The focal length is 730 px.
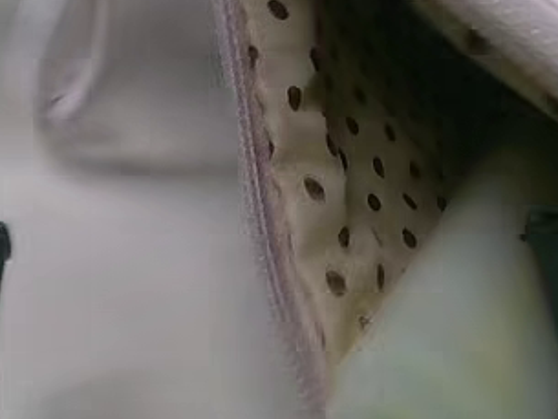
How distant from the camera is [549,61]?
7.5 centimetres

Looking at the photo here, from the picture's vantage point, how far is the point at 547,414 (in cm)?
8.9

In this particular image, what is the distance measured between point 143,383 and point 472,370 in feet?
0.183

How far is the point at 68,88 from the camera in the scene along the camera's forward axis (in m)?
0.150

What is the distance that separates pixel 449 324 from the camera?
9.3 centimetres

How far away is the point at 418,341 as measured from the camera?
91 millimetres

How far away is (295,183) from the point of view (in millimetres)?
109

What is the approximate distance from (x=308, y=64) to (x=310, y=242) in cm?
2.8

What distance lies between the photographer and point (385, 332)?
0.093 metres

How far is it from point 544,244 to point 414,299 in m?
0.018

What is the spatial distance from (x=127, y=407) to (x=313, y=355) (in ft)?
0.110

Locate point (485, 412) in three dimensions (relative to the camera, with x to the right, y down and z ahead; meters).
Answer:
(0.024, 0.024, 0.087)

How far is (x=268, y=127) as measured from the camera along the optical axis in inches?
4.28

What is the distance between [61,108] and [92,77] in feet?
0.034

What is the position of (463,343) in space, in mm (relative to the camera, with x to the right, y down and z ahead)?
(22, 16, 91)

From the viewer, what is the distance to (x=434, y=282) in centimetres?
9.8

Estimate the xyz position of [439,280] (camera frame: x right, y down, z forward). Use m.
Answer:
(0.021, 0.009, 0.098)
